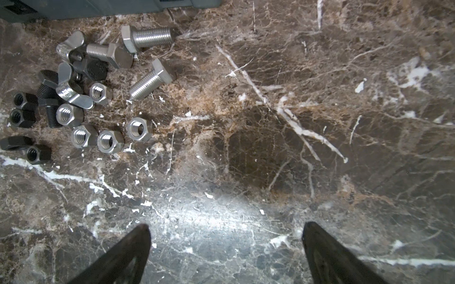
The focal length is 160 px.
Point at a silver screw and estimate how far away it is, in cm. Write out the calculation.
Position in the image: (161, 75)
Edges: (130, 96), (169, 66)
Apparent size = √((169 - 130)² + (96 - 66)²) = 49 px
True size ≈ 5.4 cm
Distance = focal length · true size / apparent size = 160 · 5.4 / 49 = 17.6 cm
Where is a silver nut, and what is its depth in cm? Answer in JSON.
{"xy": [111, 142], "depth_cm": 18.9}
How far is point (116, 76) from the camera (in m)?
0.194
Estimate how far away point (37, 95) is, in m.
0.194
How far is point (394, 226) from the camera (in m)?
0.147
